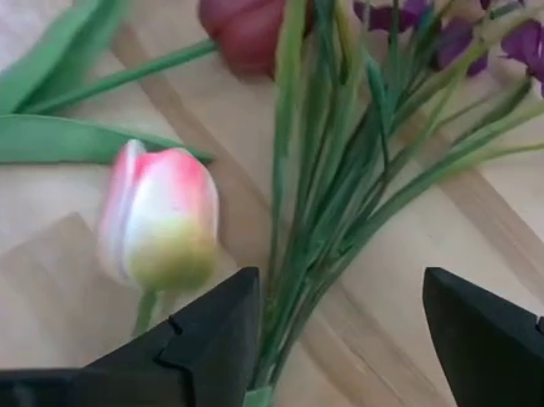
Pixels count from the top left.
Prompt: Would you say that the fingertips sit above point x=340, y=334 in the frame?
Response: yes

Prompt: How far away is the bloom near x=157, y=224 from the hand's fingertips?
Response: around 5.8 cm

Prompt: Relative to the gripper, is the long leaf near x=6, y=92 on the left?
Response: yes

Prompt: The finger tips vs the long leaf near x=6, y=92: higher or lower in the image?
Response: lower

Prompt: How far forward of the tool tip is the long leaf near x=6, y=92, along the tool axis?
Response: around 5.0 cm

